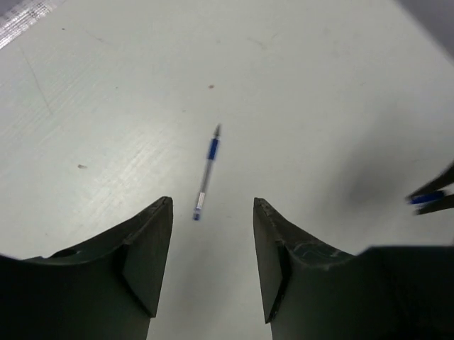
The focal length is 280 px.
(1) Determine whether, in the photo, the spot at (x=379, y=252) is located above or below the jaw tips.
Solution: The spot at (x=379, y=252) appears below the jaw tips in the photo.
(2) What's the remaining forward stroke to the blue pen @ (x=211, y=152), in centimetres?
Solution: I'd say 18.8 centimetres.
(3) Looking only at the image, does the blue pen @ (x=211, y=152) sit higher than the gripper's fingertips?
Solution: Yes.
